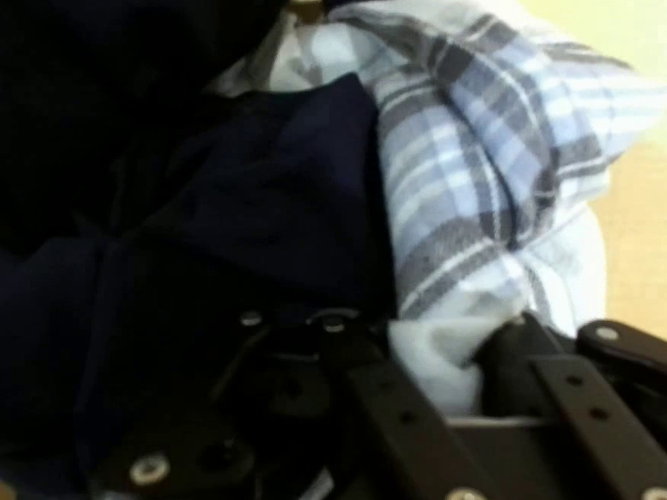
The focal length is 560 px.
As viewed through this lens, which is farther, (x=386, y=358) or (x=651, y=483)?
(x=386, y=358)

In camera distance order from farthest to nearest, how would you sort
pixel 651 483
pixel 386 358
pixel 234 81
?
pixel 234 81, pixel 386 358, pixel 651 483

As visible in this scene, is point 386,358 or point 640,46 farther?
point 640,46

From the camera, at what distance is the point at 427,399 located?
0.09m

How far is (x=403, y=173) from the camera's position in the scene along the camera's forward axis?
0.478 ft

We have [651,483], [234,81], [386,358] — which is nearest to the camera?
[651,483]

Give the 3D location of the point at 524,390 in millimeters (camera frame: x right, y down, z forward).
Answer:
(36, 27, 107)

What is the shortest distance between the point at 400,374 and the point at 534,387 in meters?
0.03

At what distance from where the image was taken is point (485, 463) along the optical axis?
76 mm

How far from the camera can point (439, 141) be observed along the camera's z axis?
0.483 feet

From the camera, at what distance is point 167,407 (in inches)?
3.86

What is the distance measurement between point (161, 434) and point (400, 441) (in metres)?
0.04

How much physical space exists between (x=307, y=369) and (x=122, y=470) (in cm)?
3.9

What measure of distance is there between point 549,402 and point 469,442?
18mm

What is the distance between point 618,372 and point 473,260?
0.123 ft

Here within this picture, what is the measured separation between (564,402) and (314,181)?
83mm

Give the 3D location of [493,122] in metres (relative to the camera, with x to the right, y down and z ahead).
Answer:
(0.041, -0.033, 0.143)

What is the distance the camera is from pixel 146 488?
0.263 ft

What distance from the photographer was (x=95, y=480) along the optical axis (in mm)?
81

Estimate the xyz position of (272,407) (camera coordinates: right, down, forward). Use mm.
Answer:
(-11, 28, 99)

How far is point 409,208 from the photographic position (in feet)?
0.46

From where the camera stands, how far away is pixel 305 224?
0.15m

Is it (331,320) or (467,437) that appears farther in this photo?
(331,320)
